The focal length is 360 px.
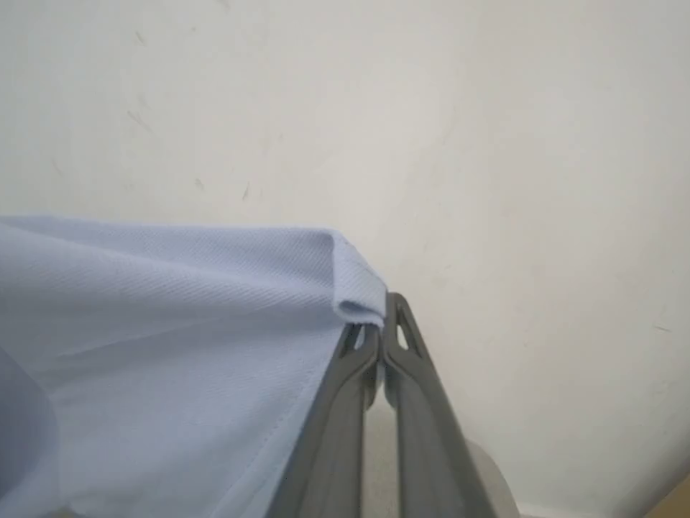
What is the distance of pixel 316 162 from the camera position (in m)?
0.467

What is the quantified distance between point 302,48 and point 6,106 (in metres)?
0.401

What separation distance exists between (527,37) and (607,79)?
0.111 m

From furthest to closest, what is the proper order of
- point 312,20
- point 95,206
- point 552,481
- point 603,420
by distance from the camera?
point 552,481
point 603,420
point 95,206
point 312,20

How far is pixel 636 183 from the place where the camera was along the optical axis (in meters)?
0.425

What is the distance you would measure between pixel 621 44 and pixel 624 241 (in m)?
0.255

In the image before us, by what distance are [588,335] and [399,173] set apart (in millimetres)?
404

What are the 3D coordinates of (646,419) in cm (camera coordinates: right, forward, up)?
(55.6, 58.9, -29.8)

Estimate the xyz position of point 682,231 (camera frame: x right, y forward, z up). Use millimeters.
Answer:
(474, 443, 39)

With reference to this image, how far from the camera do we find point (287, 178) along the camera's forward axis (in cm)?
48.0

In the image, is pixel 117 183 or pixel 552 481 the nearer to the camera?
pixel 117 183

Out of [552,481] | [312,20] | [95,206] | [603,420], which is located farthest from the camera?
[552,481]

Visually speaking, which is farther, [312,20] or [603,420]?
[603,420]

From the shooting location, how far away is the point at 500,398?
0.601 meters

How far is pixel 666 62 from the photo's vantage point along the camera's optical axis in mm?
363

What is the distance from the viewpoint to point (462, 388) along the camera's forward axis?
59.9 centimetres

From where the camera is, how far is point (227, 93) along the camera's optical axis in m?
0.446

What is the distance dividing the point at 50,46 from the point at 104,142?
0.122 metres

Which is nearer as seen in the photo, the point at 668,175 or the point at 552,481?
the point at 668,175

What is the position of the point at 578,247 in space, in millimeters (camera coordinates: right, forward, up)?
(331, 471, 16)

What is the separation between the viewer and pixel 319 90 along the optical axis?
0.430m

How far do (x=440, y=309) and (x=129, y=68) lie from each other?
0.521 meters

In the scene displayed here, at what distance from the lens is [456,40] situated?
15.27 inches
